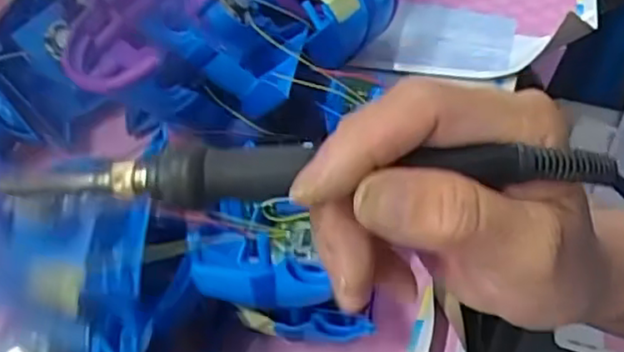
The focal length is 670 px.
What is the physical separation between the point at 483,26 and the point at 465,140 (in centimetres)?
28.3

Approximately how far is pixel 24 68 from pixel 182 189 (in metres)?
0.24

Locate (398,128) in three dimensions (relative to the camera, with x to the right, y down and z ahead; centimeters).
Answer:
(2.5, -1.4, 19.3)

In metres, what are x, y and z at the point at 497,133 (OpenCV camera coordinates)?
(0.057, -0.013, 0.205)

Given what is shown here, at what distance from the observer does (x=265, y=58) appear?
0.36 m

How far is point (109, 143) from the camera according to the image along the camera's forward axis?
1.375 feet

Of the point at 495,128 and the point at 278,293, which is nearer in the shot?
the point at 495,128

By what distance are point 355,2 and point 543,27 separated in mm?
161

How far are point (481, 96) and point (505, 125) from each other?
1.2 centimetres

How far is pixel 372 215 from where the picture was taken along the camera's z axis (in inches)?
7.59

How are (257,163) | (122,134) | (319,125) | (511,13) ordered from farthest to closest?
(511,13)
(122,134)
(319,125)
(257,163)

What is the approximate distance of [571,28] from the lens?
1.332 ft

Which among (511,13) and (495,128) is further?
(511,13)

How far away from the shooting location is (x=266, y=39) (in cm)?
35.6

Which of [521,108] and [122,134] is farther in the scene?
[122,134]

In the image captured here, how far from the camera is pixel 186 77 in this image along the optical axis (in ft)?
1.10

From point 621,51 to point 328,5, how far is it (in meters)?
0.91

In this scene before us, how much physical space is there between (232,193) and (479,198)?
0.08 m

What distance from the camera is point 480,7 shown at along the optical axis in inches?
19.04

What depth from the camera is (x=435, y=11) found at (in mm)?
474

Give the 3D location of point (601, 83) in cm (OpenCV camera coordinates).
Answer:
(50.8, -16.2, 116.4)

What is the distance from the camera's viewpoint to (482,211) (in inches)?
7.64

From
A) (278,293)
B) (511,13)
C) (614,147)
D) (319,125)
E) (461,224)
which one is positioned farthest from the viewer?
(614,147)
